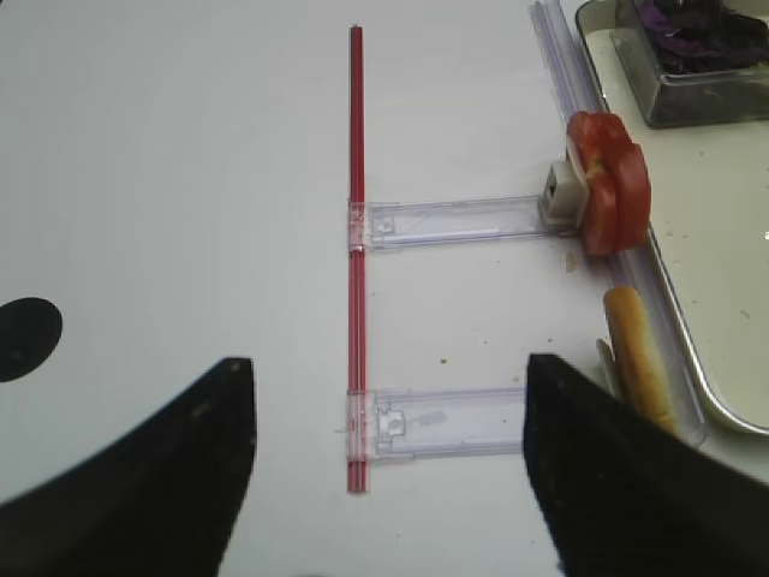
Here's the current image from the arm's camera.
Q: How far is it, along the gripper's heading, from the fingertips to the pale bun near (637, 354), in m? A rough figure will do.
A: About 0.12 meters, forward only.
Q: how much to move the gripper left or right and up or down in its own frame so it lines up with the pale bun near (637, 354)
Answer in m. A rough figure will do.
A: The sideways and vertical offset from the gripper's axis to the pale bun near (637, 354) is 0.11 meters to the right and 0.06 meters down.
